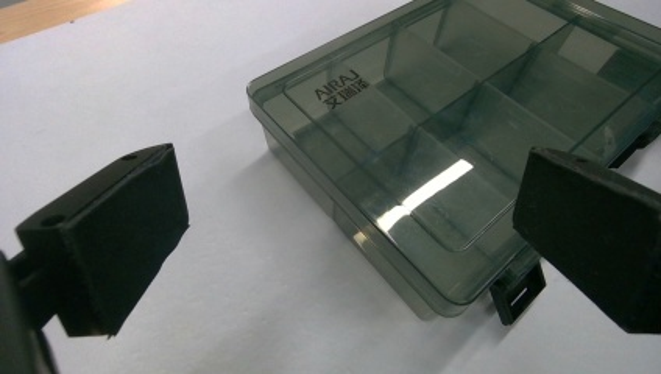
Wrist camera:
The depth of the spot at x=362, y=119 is 15.6 centimeters.
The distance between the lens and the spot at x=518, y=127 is 16.7 centimeters.
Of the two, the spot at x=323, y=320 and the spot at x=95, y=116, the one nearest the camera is the spot at x=323, y=320.
